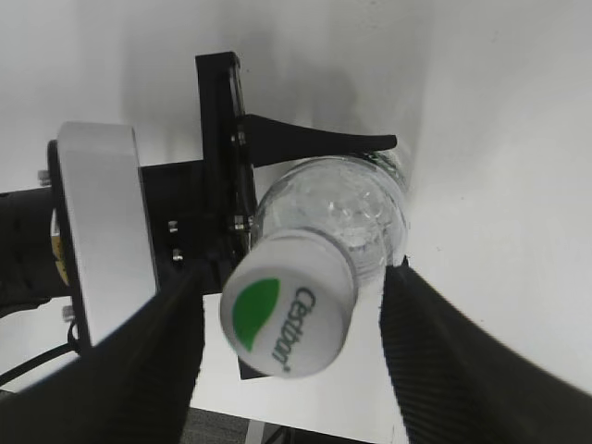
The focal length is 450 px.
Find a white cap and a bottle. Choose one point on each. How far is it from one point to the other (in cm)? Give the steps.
White cap: at (289, 298), depth: about 10.6 cm
Bottle: at (338, 221), depth: about 15.9 cm
Offset across the image: about 2.3 cm
Depth offset = 15.9 - 10.6 = 5.3 cm
Straight-line distance = sqrt(offset across the image^2 + depth offset^2) = sqrt(2.3^2 + 5.3^2) = 5.8 cm
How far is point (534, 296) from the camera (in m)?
0.271
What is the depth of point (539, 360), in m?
0.283
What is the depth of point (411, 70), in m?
0.249
